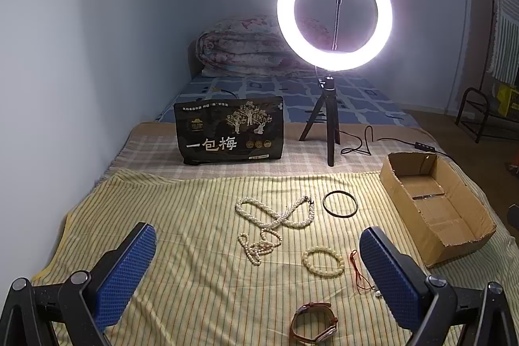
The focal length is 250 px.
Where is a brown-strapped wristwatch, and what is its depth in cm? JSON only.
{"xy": [312, 307], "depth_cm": 26.6}
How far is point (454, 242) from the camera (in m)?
0.325
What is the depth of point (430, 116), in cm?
176.5
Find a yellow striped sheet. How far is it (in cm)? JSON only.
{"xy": [204, 323], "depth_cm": 26.1}
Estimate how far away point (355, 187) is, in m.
0.485
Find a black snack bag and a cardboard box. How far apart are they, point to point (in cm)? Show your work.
Black snack bag: pixel (215, 130), depth ≈ 53.1 cm
Cardboard box: pixel (448, 222), depth ≈ 36.9 cm
Difference across the image ≈ 51.2 cm
Depth difference = 53.1 - 36.9 = 16.2 cm
Distance = sqrt(difference across the image^2 + depth difference^2) = sqrt(51.2^2 + 16.2^2) = 53.7 cm
